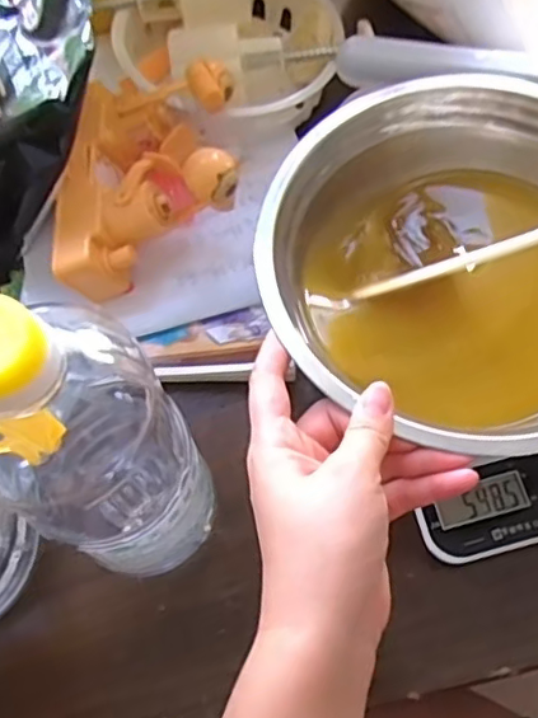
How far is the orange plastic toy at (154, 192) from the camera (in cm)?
47.2
